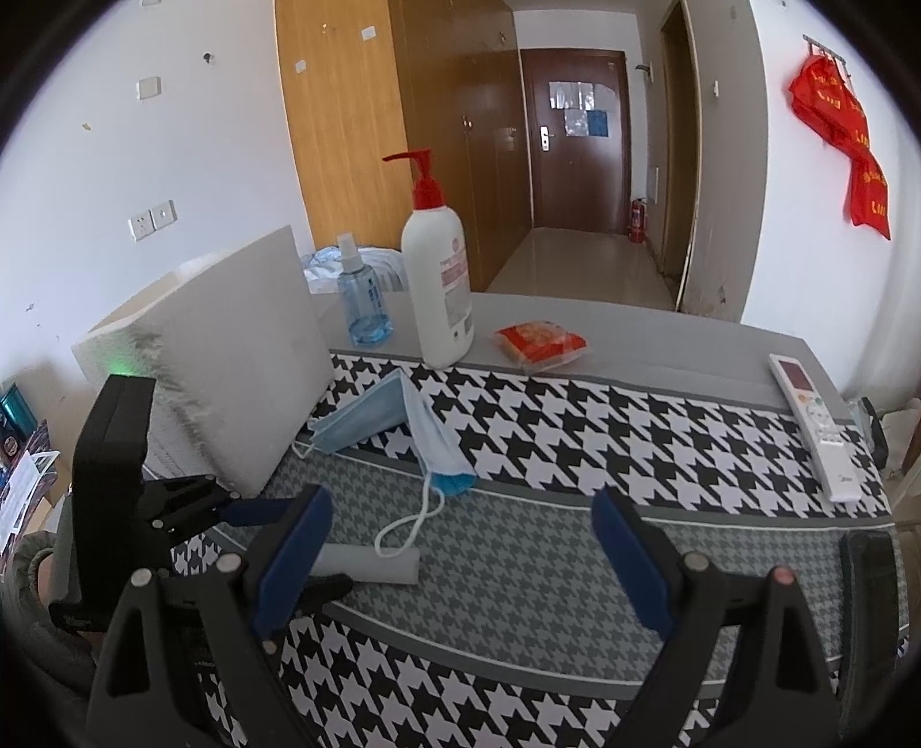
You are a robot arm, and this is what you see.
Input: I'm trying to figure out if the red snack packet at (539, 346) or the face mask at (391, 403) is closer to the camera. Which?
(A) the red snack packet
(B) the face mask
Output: B
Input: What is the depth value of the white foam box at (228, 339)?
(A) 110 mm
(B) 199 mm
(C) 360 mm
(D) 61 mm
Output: B
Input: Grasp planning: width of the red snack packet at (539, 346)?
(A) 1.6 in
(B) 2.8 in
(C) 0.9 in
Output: B
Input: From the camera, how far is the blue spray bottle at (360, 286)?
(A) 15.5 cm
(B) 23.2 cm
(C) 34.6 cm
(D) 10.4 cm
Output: C
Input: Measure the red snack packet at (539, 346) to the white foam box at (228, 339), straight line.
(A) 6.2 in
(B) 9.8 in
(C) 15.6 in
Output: B
